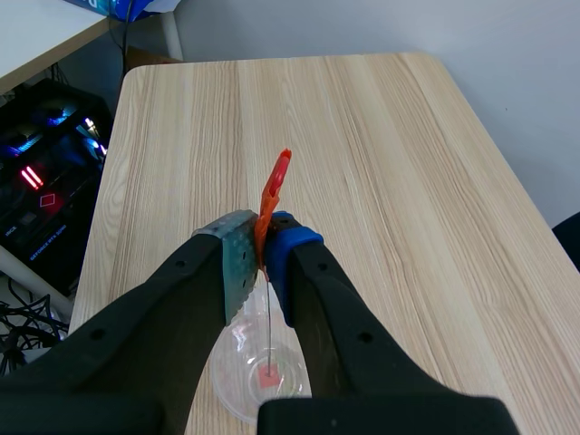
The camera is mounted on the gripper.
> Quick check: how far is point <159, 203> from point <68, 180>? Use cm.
81cm
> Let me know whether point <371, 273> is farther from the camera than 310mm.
yes
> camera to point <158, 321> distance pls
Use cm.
7cm
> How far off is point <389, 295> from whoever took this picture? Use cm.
41cm
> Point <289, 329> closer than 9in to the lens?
no
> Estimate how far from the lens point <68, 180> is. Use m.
1.08m
